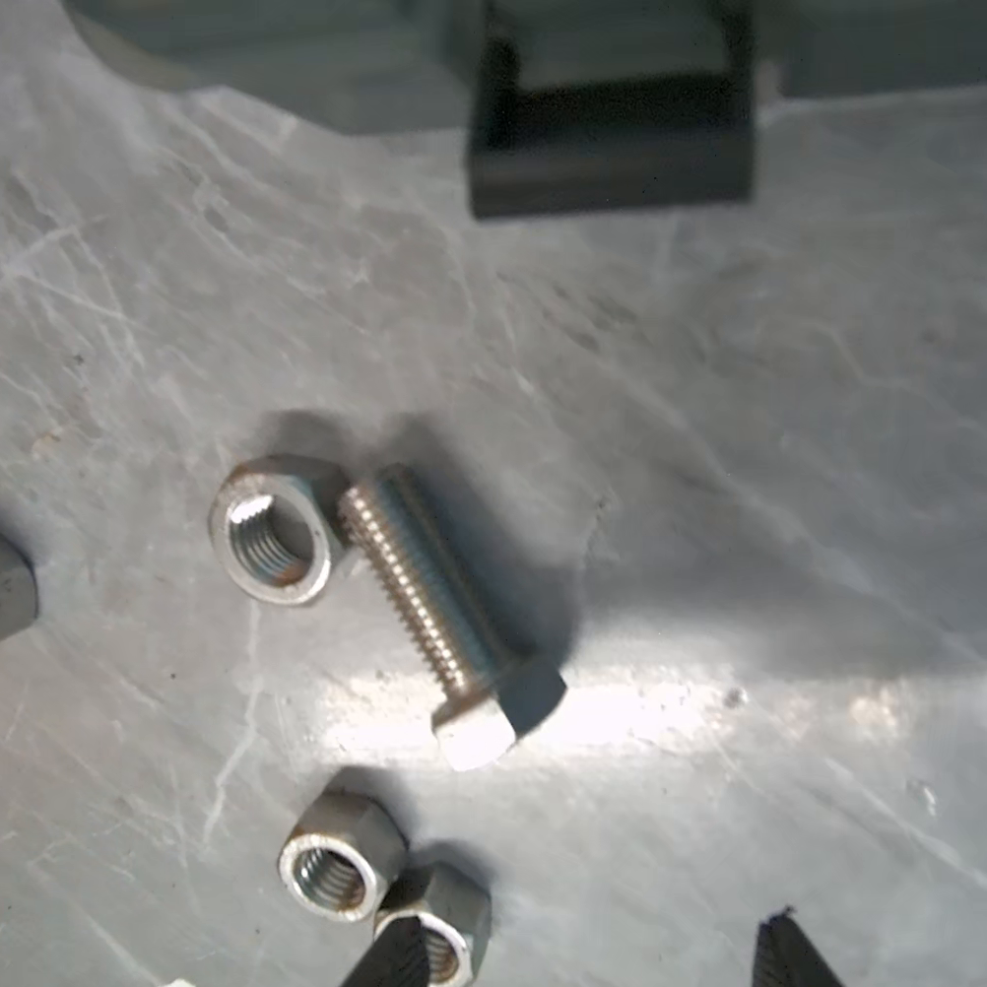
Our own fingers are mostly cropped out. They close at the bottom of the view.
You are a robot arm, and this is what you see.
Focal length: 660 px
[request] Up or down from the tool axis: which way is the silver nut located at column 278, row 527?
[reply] up
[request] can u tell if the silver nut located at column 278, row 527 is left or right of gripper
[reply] left
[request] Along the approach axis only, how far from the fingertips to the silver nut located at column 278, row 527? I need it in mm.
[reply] 55 millimetres
